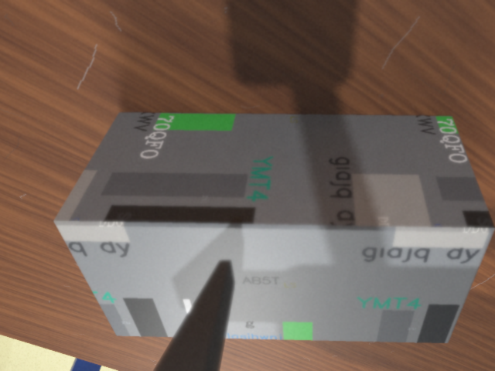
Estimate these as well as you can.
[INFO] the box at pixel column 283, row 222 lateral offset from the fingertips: Left: 3.8 cm.
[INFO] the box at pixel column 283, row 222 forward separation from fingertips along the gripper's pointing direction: 2.1 cm.
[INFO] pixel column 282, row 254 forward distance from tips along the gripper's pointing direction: 2.0 cm.
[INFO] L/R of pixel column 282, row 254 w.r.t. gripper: Left.
